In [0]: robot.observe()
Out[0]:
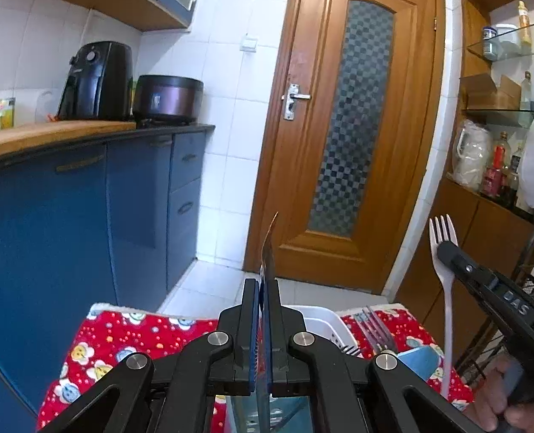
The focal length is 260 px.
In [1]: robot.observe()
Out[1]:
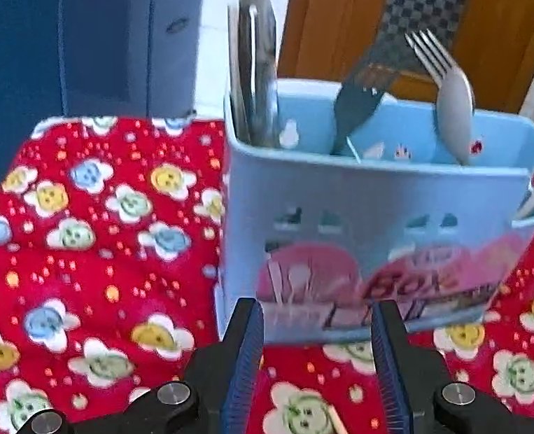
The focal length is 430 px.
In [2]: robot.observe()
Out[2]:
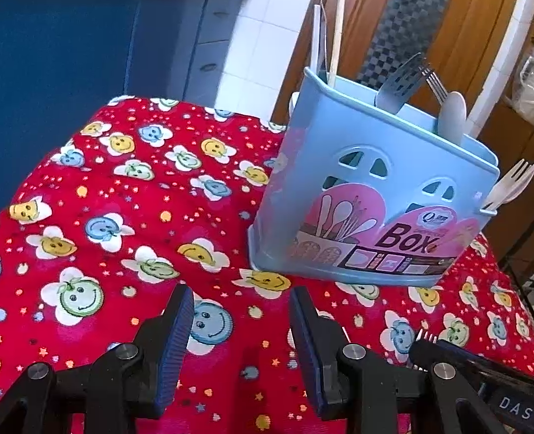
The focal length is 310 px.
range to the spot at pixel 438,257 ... 227 millimeters
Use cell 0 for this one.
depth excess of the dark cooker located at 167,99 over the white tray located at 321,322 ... 626 millimeters
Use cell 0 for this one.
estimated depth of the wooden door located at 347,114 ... 1171 millimeters
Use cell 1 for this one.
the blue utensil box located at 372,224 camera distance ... 189 millimeters
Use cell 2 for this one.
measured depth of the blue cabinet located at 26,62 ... 329 millimeters
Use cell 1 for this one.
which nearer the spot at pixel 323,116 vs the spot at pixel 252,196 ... The spot at pixel 252,196
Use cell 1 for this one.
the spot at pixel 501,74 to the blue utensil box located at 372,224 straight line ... 1372 millimeters
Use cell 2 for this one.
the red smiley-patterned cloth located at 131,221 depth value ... 224 millimeters
